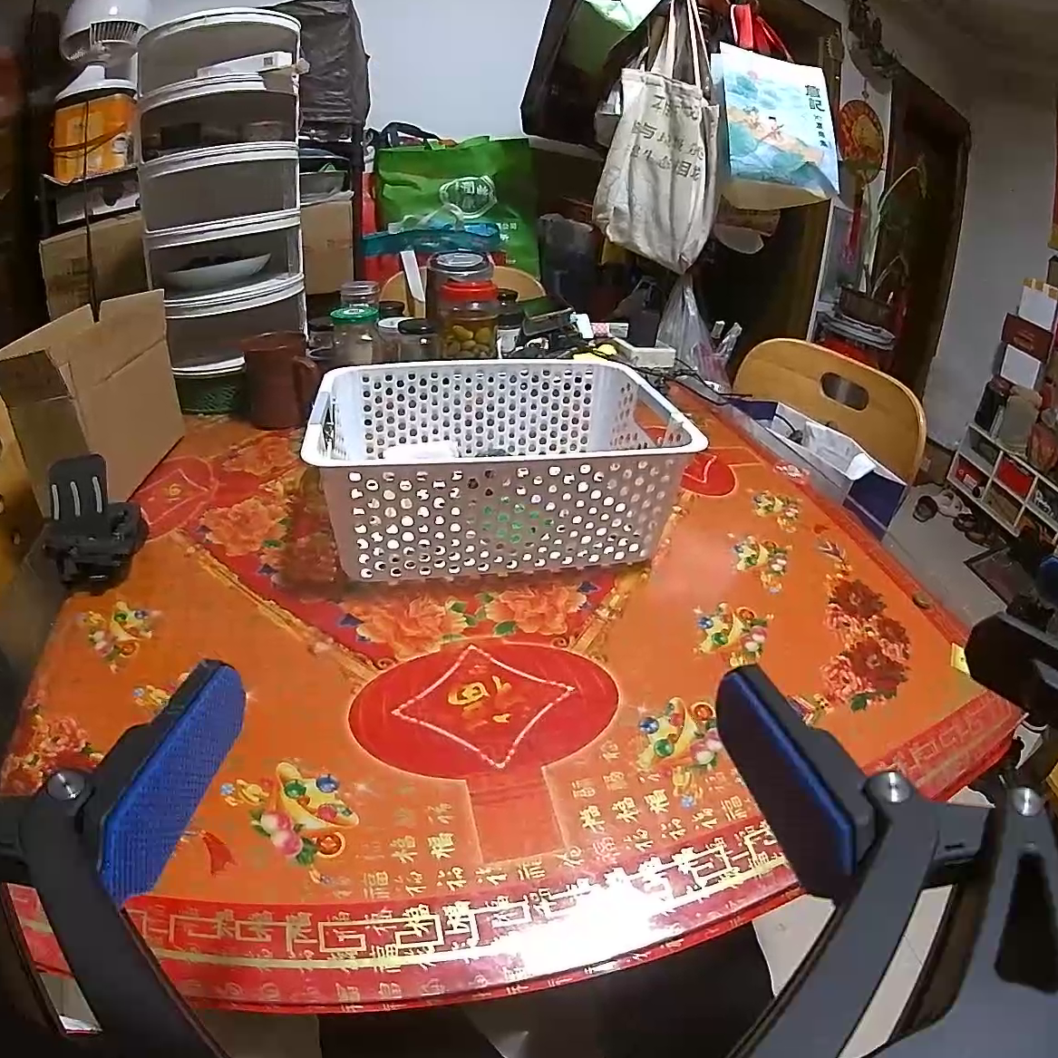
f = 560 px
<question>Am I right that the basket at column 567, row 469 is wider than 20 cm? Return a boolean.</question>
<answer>true</answer>
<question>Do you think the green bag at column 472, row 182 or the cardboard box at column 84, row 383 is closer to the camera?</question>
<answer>cardboard box</answer>
